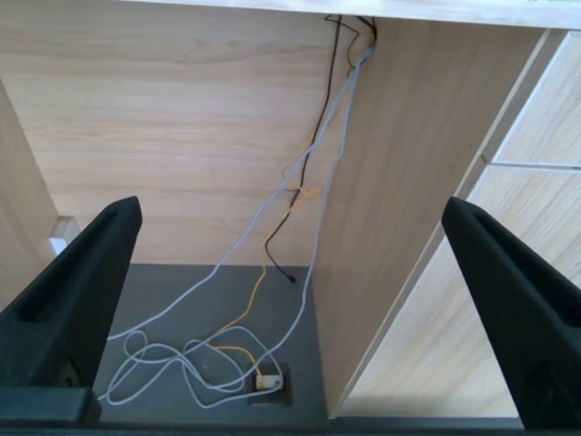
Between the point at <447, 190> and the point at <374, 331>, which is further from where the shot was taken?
the point at <374, 331>
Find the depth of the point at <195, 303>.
45 in
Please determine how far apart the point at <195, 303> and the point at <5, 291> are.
18 in
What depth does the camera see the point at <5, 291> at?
32 in
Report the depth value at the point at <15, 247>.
33 in
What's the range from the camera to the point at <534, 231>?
19 in
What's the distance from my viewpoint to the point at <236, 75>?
32 in
